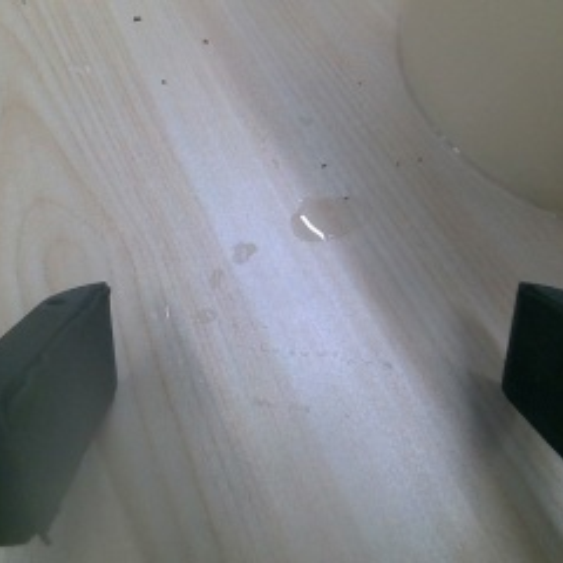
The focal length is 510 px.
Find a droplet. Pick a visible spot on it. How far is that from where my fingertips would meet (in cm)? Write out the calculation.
Where the fingertips would meet: at (304, 310), depth: about 11.2 cm
Droplet: at (324, 219), depth: about 12.3 cm
Ahead = object depth - fingertip depth = 12.3 - 11.2 = 1.1 cm
Right of the fingertips: about 0.6 cm
Down from the fingertips: about -2.1 cm
Total distance = sqrt(ahead^2 + right^2 + down^2) = sqrt(1.1^2 + 0.6^2 + (-2.1)^2) = 2.4 cm
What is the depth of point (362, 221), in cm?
12.3
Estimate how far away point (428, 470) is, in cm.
9.6
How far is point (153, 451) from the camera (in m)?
0.098
